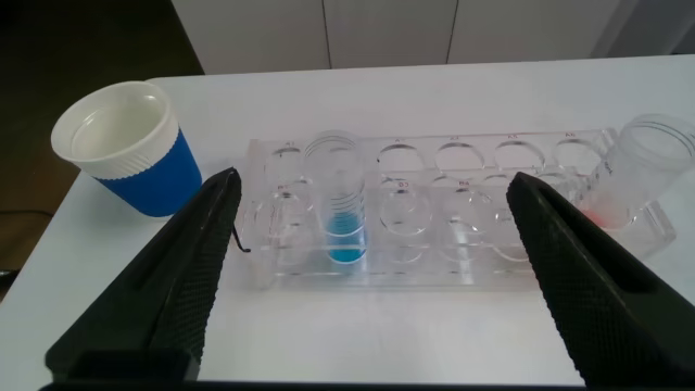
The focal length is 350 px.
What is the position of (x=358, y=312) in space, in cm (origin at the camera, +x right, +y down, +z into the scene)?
(1.2, 8.0, 23.7)

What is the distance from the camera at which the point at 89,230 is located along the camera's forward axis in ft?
0.963

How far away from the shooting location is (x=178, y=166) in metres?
0.263

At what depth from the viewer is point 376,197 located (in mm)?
218

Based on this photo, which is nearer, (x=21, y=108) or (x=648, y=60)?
(x=648, y=60)

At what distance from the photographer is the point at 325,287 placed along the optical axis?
0.248m

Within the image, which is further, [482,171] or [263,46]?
[263,46]

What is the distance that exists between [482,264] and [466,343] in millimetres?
55

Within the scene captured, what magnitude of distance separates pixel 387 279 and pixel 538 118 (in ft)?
0.692

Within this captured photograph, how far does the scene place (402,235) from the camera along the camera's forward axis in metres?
0.220

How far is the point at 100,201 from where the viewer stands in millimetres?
311

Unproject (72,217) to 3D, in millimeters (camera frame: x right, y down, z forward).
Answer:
(-235, 21, 303)

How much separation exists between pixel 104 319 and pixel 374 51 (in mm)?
1220

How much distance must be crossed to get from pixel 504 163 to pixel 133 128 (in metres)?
0.255

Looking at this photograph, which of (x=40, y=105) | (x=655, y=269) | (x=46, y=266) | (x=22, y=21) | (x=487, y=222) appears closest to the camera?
(x=487, y=222)

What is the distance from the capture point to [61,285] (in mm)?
267

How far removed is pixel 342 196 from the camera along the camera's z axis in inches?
8.39

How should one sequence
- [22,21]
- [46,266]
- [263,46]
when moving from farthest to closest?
1. [22,21]
2. [263,46]
3. [46,266]

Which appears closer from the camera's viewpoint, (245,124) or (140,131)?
(140,131)

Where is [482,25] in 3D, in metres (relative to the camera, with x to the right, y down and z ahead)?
(0.411, -0.489, 1.010)

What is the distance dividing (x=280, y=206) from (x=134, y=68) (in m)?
1.986

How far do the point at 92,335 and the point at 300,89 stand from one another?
0.339m

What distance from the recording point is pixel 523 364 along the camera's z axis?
21.2 centimetres
